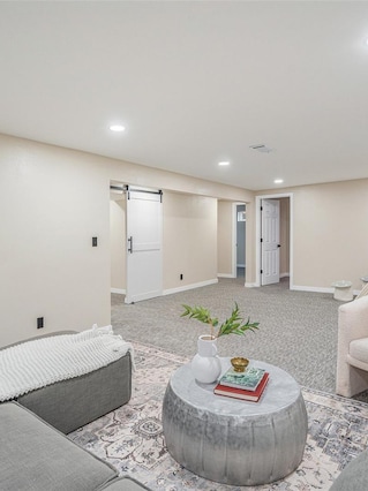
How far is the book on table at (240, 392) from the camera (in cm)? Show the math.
Edges: (213, 392), (269, 378)
Physical size ≈ 29.9 cm
Size in the image = sqrt((269 - 213)^2 + (392 - 378)^2) = 58 px
Focal length ≈ 340 px
Depth = focal length * physical size / size in the image = 340 * 29.9 / 58 = 175.3 cm
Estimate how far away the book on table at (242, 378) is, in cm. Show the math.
Edges: (222, 373), (261, 380)
Physical size ≈ 21.9 cm
Size in the image = sqrt((261 - 222)^2 + (380 - 373)^2) = 40 px
Depth = focal length * physical size / size in the image = 340 * 21.9 / 40 = 186.1 cm
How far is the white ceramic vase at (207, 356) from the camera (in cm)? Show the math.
Edges: (200, 335), (209, 384)
Physical size ≈ 28.4 cm
Size in the image = sqrt((209 - 200)^2 + (384 - 335)^2) = 50 px
Depth = focal length * physical size / size in the image = 340 * 28.4 / 50 = 193.1 cm
